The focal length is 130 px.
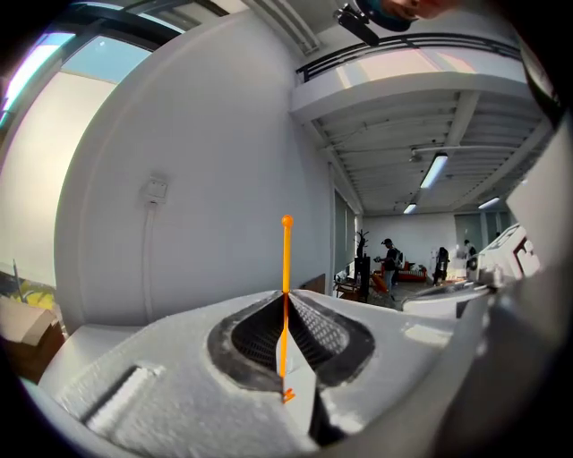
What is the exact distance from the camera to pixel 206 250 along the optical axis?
561mm

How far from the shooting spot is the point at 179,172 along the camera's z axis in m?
0.462

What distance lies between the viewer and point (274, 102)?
0.953 metres

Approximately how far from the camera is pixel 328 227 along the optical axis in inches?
70.80

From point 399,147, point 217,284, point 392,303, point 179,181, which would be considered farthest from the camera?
point 392,303

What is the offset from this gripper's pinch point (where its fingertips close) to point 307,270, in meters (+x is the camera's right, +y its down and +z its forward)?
(0.197, 0.376, 1.183)

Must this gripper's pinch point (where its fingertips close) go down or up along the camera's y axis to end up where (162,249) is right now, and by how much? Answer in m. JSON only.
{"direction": "down", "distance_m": 0.032}

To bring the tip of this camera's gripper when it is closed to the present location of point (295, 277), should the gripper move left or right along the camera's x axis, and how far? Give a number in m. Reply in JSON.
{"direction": "right", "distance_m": 0.070}

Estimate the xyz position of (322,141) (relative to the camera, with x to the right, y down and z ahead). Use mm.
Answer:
(466, -1114, 1555)

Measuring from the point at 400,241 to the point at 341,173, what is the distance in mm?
3769

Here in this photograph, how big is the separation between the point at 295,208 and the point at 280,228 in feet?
0.850

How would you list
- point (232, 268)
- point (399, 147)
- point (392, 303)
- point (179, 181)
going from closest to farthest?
point (179, 181)
point (232, 268)
point (399, 147)
point (392, 303)

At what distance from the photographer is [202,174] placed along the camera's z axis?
21.51 inches

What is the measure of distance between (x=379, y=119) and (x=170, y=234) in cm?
225.6

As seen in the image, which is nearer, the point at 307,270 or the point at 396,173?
the point at 307,270

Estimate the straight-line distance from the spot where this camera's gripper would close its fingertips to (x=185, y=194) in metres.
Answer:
0.611

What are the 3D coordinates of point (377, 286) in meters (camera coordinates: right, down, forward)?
(1.794, 1.181, 2.263)

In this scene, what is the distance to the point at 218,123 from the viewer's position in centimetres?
58.2

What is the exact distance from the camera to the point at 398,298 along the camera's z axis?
2.811 m

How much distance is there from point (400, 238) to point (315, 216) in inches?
177.53

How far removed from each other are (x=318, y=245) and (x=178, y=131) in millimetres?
1508

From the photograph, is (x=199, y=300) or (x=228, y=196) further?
(x=228, y=196)

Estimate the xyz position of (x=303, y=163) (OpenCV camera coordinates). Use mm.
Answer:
(176, -663, 1310)

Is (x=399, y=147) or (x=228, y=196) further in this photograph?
(x=399, y=147)

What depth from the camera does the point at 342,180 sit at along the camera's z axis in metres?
2.516

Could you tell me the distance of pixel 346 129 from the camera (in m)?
1.502

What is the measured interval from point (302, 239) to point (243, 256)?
632mm
